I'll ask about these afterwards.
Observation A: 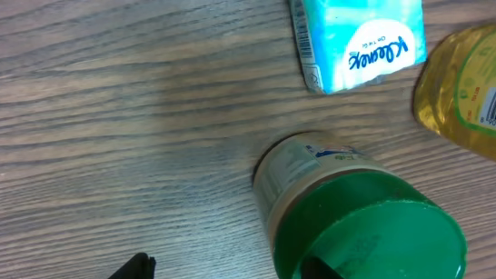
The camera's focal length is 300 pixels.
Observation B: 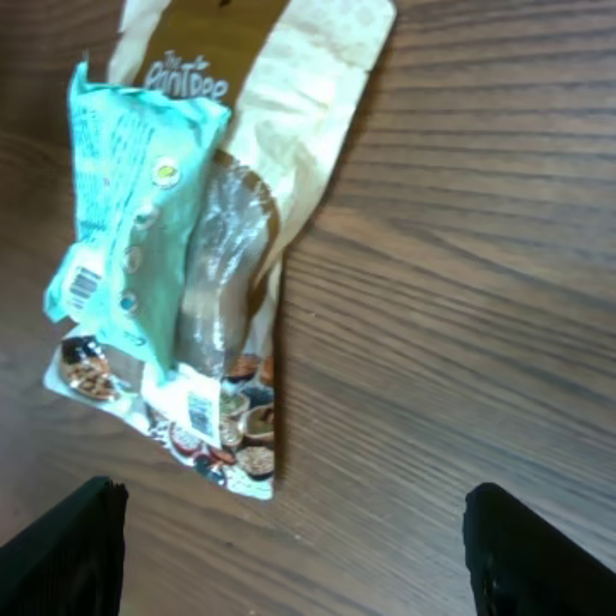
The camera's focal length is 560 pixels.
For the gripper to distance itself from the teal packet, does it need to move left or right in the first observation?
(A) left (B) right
(A) left
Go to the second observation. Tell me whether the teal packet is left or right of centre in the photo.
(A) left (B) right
(A) left
